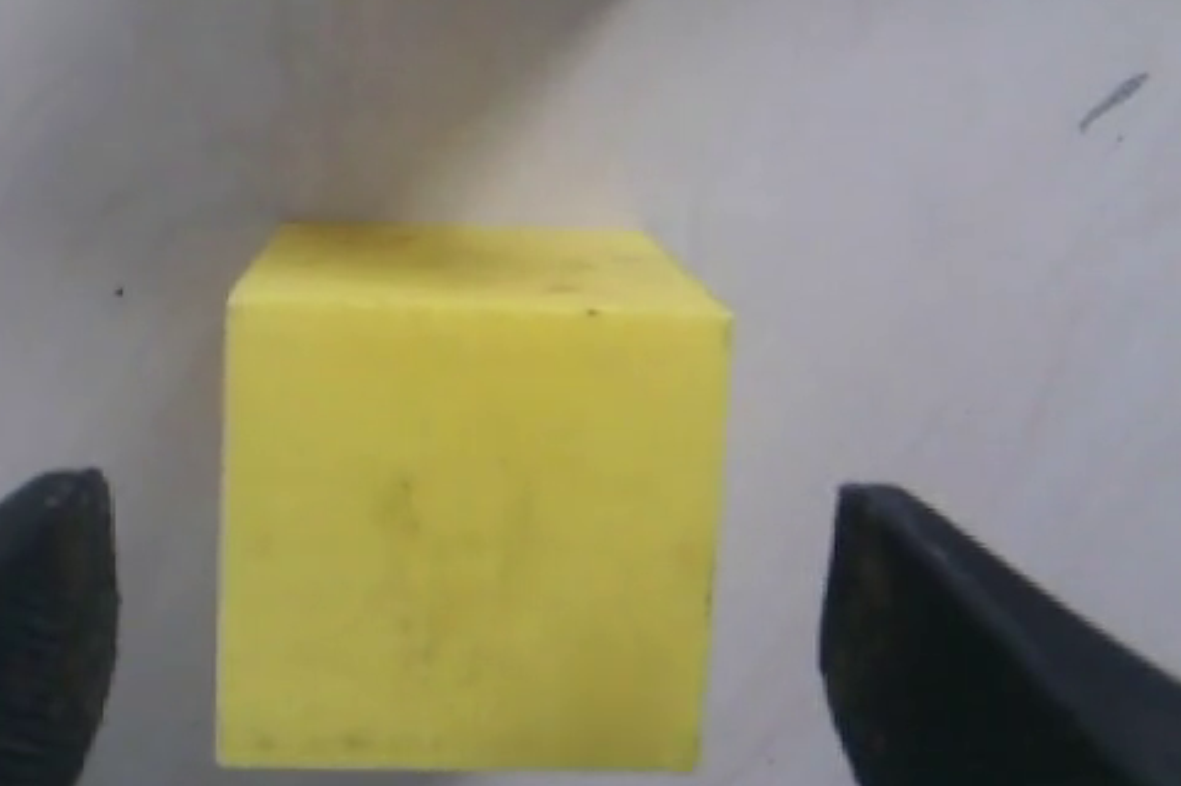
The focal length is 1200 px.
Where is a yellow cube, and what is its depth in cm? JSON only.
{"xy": [472, 416], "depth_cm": 13.7}
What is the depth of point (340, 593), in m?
0.139
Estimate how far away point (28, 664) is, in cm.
9.8
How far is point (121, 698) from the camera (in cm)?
21.1
